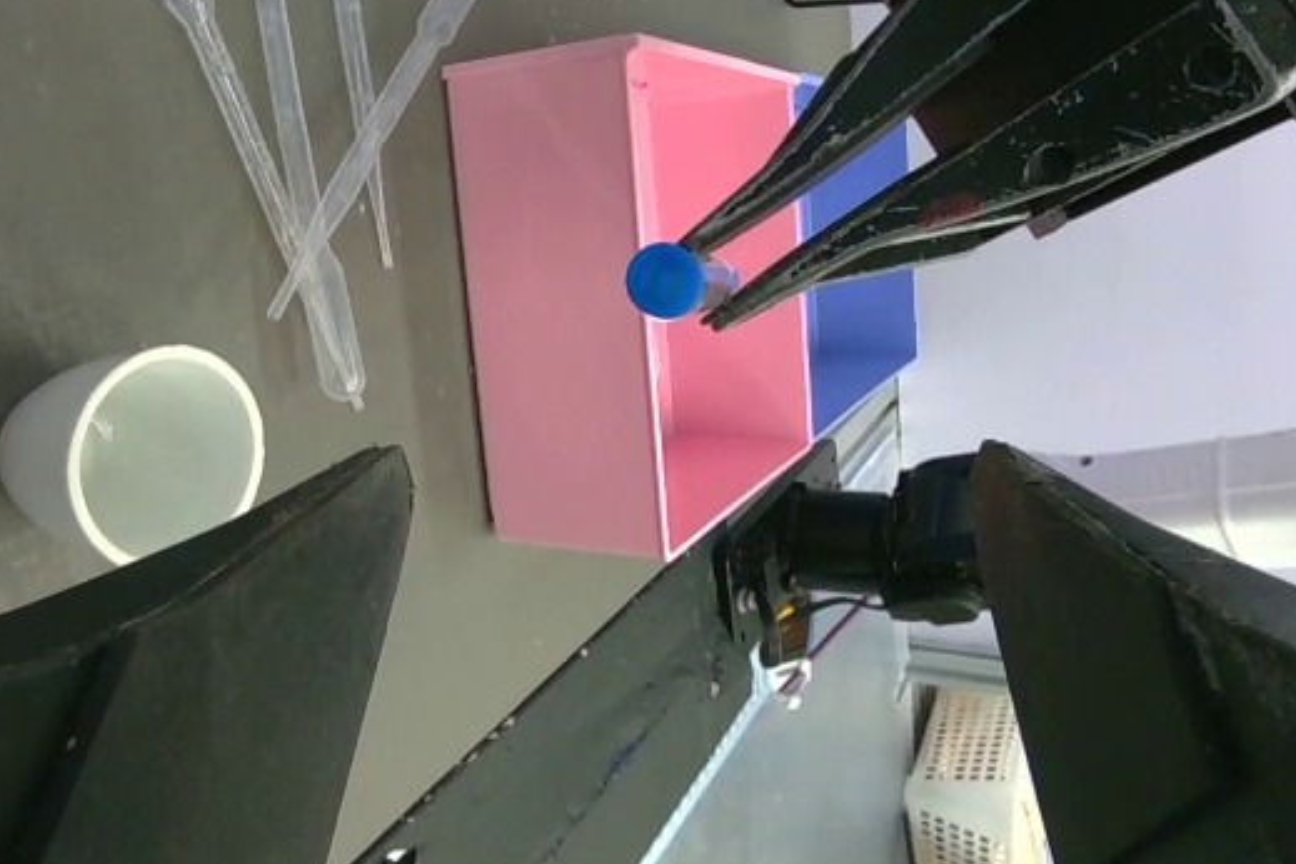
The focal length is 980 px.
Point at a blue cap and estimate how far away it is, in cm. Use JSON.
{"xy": [662, 273], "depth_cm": 16.5}
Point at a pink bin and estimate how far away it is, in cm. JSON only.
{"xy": [630, 428], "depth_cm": 31.5}
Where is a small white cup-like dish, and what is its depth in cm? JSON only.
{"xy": [126, 455], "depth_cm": 21.3}
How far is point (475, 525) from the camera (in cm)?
34.5
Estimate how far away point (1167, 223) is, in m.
0.764
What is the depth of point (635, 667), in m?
0.446
